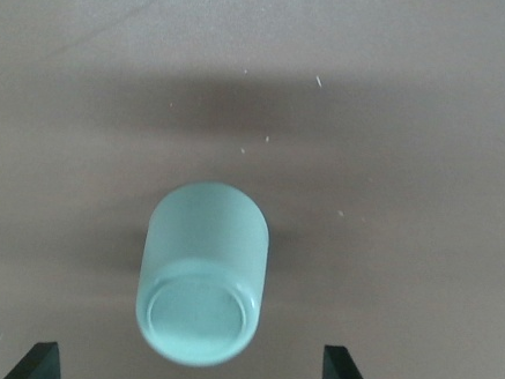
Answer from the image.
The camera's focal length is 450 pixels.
Q: How distant is the light blue cup from the gripper fingertips? [cm] Round it.
A: 4 cm
